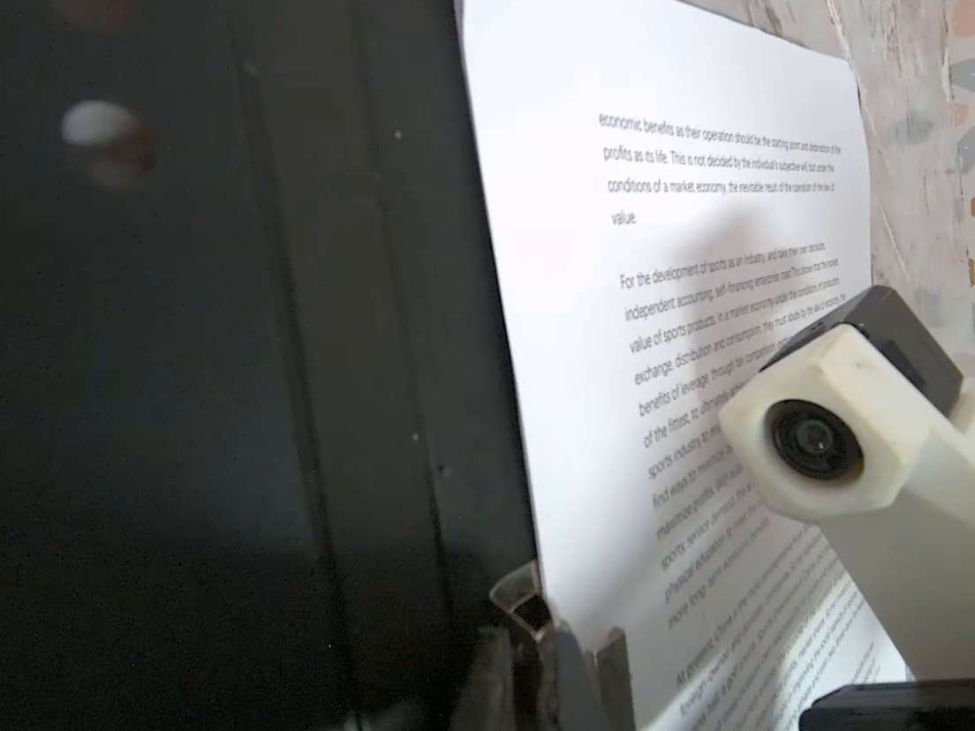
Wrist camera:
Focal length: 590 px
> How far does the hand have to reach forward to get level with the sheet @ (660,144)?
Around 8.4 cm forward.
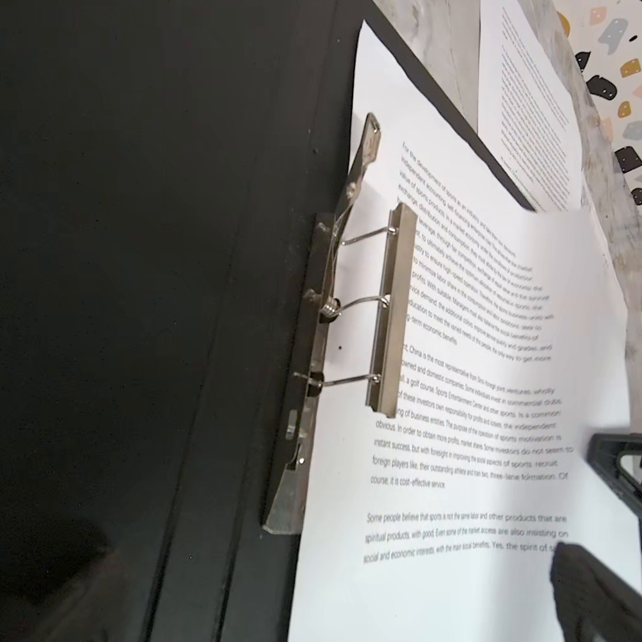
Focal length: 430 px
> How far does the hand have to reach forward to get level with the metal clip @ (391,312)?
Around 6.6 cm forward.
